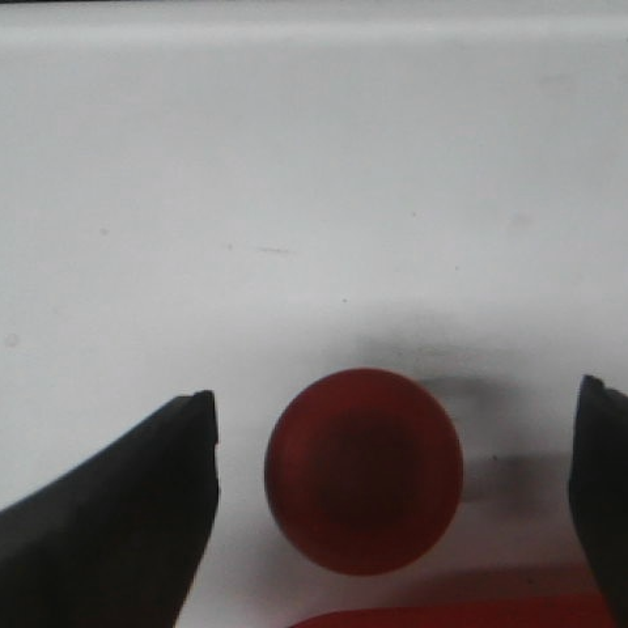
Prompt: Planning a pinch grasp on the red button located at <364, 457>: how wide is it, in centimetres? No need to be exact.
Response: 3

